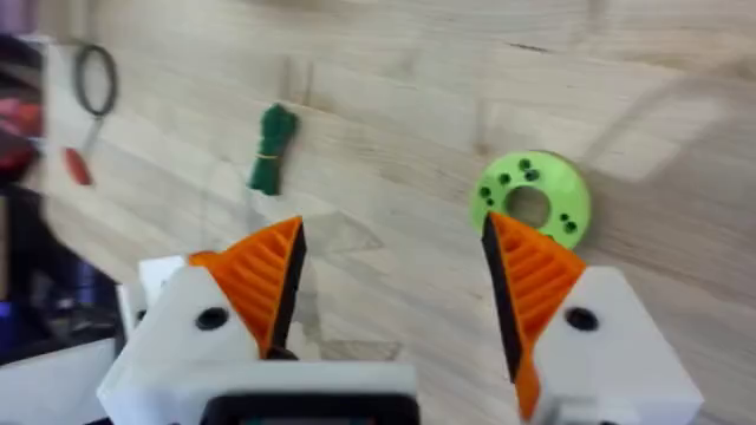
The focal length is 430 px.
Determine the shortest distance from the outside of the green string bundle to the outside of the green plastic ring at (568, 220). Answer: 21.1 centimetres
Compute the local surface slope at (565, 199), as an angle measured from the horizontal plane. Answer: 2 deg
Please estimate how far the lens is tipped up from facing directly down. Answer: 33 deg
